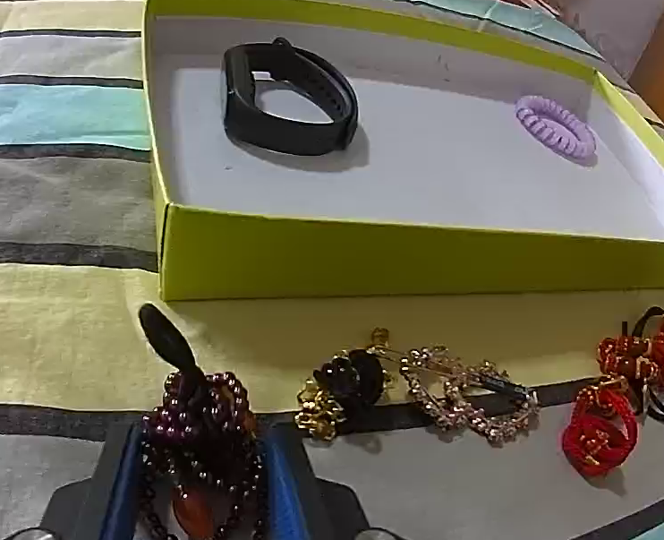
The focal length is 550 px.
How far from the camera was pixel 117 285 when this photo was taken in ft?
0.47

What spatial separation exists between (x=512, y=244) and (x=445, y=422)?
0.06 metres

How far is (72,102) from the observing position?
0.632 feet

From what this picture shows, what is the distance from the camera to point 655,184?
0.28m

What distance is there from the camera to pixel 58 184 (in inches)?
6.32

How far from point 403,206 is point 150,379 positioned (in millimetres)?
114

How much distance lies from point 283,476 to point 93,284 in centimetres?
8.1

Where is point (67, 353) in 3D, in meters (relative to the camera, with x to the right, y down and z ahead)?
(-0.066, 0.021, 0.126)

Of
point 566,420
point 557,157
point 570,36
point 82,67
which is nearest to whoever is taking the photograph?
point 566,420

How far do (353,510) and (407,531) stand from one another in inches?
1.85

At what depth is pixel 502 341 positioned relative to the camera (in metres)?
0.18

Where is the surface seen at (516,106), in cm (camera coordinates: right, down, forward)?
(10.8, -9.1, 29.1)

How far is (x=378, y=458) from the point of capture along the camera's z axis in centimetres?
13.7

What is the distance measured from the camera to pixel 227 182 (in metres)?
0.18

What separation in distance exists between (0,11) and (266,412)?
0.841ft

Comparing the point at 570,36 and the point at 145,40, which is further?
the point at 570,36

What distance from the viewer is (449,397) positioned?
15.4 centimetres

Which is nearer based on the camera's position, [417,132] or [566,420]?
[566,420]

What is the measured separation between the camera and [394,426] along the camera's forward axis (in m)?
0.14

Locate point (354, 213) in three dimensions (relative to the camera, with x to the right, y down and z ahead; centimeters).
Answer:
(0.8, -1.9, 19.1)

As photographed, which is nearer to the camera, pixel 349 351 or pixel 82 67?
pixel 349 351

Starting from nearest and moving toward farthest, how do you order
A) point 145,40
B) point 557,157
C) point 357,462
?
point 357,462 < point 145,40 < point 557,157

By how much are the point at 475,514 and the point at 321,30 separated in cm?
21.8
